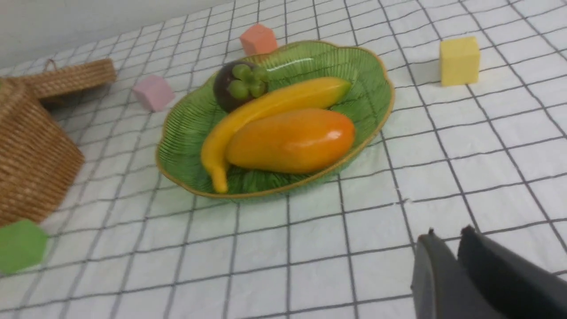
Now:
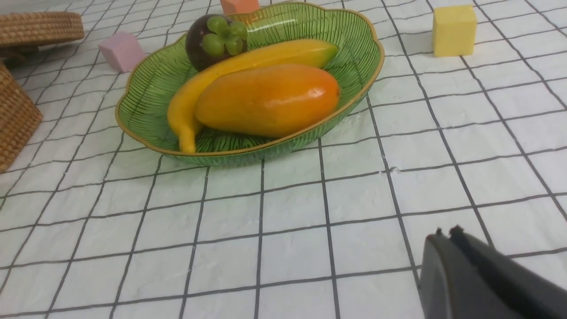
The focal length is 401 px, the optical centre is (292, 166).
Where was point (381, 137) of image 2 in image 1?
[394, 169]
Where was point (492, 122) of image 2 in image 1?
[496, 151]
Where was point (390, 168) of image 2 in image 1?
[403, 199]
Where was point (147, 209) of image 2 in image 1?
[187, 243]
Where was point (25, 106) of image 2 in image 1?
[70, 151]
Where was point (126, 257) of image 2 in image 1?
[169, 288]
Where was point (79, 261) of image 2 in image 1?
[128, 293]
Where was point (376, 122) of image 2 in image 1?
[390, 155]
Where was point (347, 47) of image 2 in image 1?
[360, 80]
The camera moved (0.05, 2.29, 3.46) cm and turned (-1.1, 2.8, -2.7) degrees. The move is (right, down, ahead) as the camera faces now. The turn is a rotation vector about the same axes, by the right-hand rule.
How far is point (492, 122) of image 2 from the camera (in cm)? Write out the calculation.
Match in image 1: (496, 151)
Lens distortion: small
With the camera's turn undone = (496, 151) rotated by (1.1, -2.8, 2.7) degrees = (473, 153)
Parallax in y = 153 - 122 = 31 px
Pixels from centre = 153 - 166 = -13 px
Depth = (focal length × move down - pixels from centre × move ahead) / parallax = (401 × 2.29 - (-13) × 3.46) / 31 = (918.29 - (-44.98)) / 31 = 963.27 / 31 = 31.1 cm
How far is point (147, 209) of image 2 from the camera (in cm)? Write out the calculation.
Match in image 1: (187, 243)
Lens distortion: small
With the camera's turn undone = (187, 243) rotated by (1.1, -2.8, 2.7) degrees = (163, 231)
Parallax in y = 231 - 209 = 22 px
Pixels from centre = 231 - 166 = 65 px
Depth = (focal length × move down - pixels from centre × move ahead) / parallax = (401 × 2.29 - 65 × 3.46) / 22 = (918.29 - 224.9) / 22 = 693.39 / 22 = 31.5 cm
